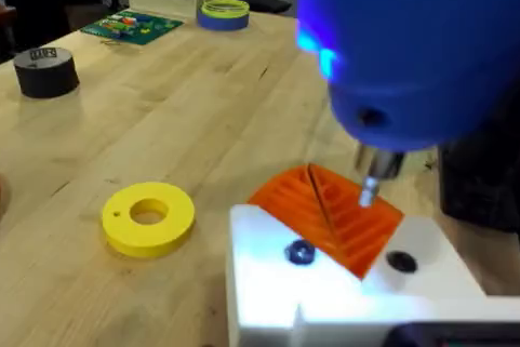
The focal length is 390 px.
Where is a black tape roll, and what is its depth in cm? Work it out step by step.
Location: (45, 66)
Opposite edges: (19, 79), (73, 65)
Apparent span = √((73 - 19)² + (79 - 65)²) = 56 px
Actual span ≈ 8.0 cm
Depth = focal length · actual span / apparent span = 390 · 8.0 / 56 = 55.7 cm
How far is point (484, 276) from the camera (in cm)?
35.1
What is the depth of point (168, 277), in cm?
33.8
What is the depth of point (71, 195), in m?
0.42
